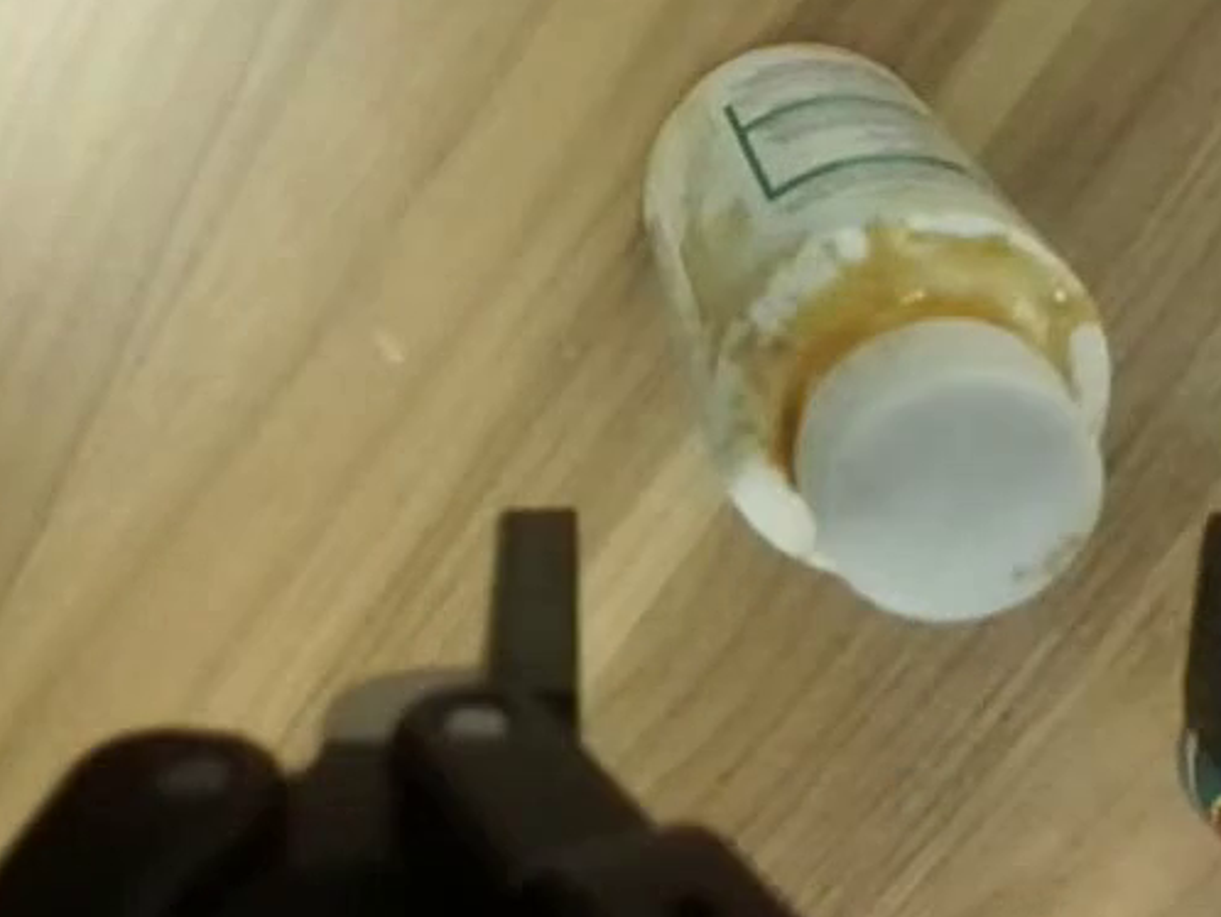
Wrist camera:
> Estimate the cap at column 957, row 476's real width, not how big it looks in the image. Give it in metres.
Approx. 0.028 m.
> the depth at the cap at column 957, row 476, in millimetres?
Approx. 163 mm.
